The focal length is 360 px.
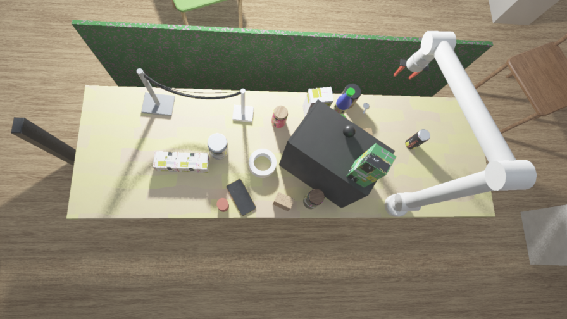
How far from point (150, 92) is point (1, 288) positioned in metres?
1.67

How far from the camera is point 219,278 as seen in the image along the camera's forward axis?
2220 mm

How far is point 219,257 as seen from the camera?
2251 millimetres

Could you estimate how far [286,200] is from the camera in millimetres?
1387

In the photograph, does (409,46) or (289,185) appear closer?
(289,185)

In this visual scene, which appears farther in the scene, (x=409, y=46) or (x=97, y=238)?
(x=97, y=238)

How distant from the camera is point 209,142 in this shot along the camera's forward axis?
4.520 ft

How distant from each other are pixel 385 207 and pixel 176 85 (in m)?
1.25

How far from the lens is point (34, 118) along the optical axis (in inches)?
92.68

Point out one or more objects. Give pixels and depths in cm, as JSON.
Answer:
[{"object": "ball", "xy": [348, 131], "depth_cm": 118.9}, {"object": "jar", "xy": [280, 116], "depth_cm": 145.3}]

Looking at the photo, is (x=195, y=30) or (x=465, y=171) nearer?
(x=195, y=30)

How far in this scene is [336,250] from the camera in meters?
2.34

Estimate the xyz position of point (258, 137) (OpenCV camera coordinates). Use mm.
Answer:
(-108, -94, 1535)

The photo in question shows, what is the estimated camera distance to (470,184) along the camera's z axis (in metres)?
0.97

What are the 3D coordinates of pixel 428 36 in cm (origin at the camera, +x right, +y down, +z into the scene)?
(46.4, -39.3, 113.4)

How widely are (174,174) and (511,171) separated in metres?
1.16

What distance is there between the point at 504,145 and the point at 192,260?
1876 mm

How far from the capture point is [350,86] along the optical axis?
1523 millimetres
